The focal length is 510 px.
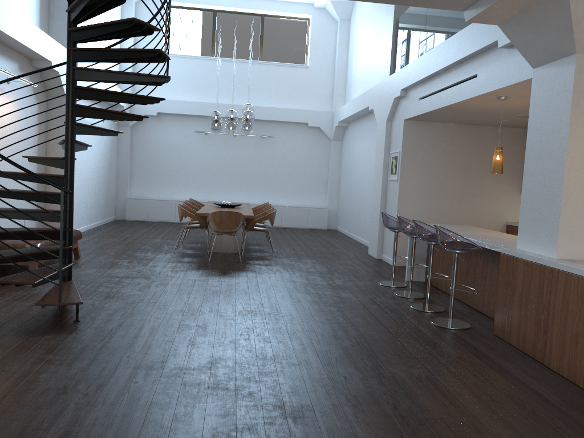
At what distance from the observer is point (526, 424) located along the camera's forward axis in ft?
10.1

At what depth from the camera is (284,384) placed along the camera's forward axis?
3.46m

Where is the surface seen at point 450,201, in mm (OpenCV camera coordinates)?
(2749, -302, 8786)

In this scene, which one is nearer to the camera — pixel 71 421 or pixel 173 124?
pixel 71 421

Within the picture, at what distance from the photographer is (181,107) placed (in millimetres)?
13846

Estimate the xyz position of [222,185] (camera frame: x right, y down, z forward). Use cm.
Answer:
(-200, -95, 1445)

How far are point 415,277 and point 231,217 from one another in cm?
299

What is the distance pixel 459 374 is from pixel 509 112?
180 inches

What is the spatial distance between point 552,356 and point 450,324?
3.99 ft

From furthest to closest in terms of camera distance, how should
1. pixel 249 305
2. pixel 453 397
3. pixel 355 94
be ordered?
pixel 355 94
pixel 249 305
pixel 453 397

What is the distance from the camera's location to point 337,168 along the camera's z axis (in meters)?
14.5

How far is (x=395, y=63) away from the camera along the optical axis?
29.6 feet

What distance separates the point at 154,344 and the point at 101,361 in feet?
1.64

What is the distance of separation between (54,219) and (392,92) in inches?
239

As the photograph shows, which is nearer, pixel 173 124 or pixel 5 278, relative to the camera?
pixel 5 278

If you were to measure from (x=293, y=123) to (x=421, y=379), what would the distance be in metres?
11.6

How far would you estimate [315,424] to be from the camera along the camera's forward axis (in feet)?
9.55

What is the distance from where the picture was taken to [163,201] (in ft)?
45.5

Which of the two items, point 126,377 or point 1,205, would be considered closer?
point 126,377

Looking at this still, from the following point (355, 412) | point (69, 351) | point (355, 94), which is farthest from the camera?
point (355, 94)

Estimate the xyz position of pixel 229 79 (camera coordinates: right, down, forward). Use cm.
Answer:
(-176, -392, 1422)

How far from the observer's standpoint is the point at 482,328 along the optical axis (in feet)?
16.8

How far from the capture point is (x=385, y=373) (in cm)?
376
